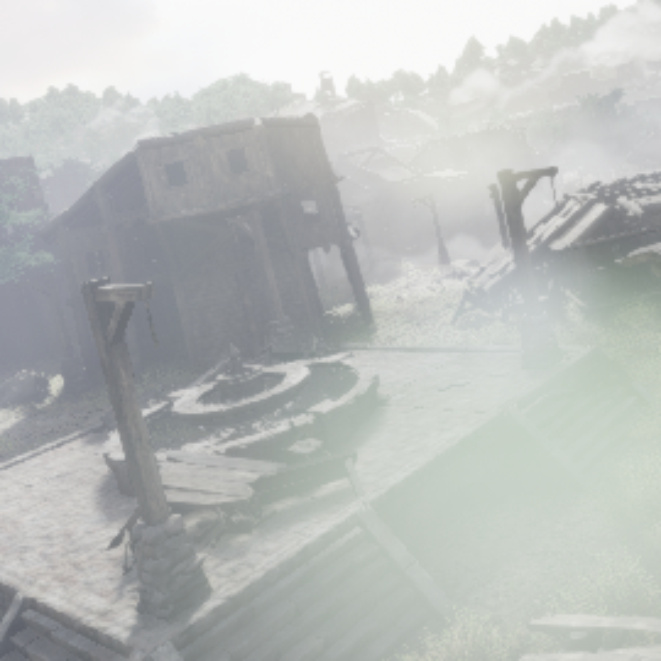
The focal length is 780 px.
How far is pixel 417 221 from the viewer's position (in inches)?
2598

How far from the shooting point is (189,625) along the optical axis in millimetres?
11671

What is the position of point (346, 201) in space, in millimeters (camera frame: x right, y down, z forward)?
(1348, -9174, 54981)

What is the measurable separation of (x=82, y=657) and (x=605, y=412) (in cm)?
1109

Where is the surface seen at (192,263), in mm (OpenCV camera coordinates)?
(-5386, -2958, 33697)

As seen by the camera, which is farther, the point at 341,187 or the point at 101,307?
the point at 341,187

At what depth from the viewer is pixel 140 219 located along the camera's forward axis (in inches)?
1353

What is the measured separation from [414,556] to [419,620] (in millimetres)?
1817

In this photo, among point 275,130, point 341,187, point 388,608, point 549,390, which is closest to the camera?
point 388,608

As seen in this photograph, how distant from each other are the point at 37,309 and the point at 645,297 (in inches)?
1411

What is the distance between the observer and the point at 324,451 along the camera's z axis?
15996 mm

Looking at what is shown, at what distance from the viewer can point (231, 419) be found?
18069 mm

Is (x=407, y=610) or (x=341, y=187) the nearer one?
(x=407, y=610)

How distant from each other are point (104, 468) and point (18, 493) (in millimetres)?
1784

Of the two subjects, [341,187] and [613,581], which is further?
[341,187]

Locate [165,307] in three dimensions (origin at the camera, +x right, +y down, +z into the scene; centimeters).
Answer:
(-744, -136, 3943)

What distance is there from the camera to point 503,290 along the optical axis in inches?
1287

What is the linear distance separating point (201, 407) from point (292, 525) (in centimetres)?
524

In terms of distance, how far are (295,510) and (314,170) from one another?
852 inches

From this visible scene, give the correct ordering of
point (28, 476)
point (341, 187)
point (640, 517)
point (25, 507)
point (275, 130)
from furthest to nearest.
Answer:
point (341, 187), point (275, 130), point (28, 476), point (25, 507), point (640, 517)

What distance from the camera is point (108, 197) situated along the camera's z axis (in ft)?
112

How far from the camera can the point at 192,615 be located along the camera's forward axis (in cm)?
1189

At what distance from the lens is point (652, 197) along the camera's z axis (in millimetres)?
29150
